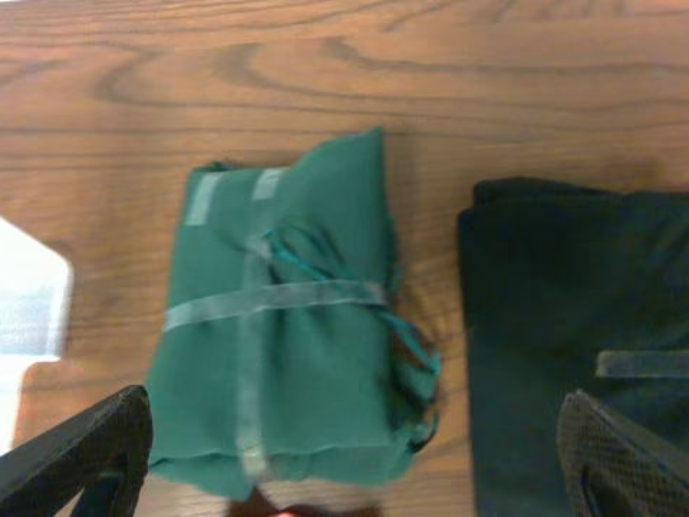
Which side would I find the black garment seen at (x=603, y=272) on relative to my fingers, left or right?
=> right
Lateral offset, tool tip to the teal garment seen at (x=283, y=387) in centimetres?
=> 3.5 centimeters left
The teal garment seen at (x=283, y=387): how far in front of the fingers, along the direction the hand points in centimetres?
=> approximately 10.5 centimeters
